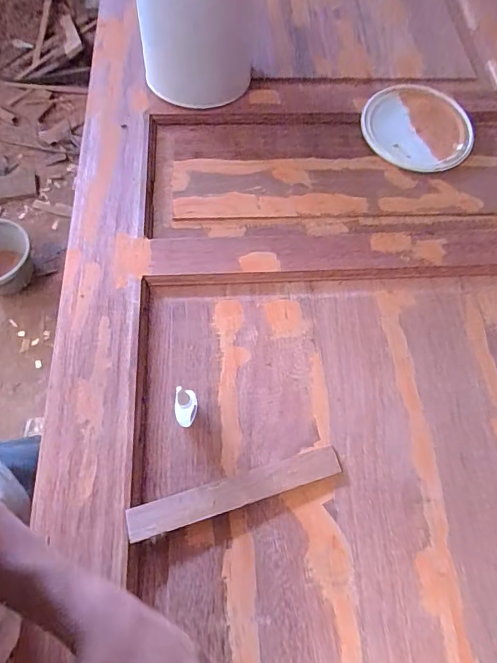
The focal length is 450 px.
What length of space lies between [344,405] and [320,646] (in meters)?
0.24

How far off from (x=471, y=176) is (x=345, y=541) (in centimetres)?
58.0

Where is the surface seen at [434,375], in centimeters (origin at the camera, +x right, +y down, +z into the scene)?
(22.9, 5.5, 55.0)

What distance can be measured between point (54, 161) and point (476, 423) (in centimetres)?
191.2

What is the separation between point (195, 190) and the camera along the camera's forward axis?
0.67 metres

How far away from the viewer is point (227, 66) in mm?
767

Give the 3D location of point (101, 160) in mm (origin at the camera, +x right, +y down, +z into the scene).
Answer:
(-227, -263, 689)

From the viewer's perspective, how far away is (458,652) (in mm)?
431

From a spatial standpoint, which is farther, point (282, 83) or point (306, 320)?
point (282, 83)

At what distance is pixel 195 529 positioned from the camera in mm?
472

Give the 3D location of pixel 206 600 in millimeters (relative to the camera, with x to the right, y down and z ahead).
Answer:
(-41, 268, 444)

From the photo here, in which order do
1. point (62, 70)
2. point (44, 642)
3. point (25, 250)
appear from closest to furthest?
point (44, 642) < point (25, 250) < point (62, 70)

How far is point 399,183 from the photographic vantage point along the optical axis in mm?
697

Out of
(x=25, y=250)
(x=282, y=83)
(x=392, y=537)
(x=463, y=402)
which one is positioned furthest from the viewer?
(x=25, y=250)

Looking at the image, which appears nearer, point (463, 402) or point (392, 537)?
point (392, 537)

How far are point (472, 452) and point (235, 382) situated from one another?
0.932 ft

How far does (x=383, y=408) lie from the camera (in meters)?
0.53

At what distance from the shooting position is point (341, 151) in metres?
0.71

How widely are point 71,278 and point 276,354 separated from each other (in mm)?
289

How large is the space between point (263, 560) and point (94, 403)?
25.4 cm

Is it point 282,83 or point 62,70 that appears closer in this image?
point 282,83

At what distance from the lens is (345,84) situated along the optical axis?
0.79 metres

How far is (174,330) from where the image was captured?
57.3 cm
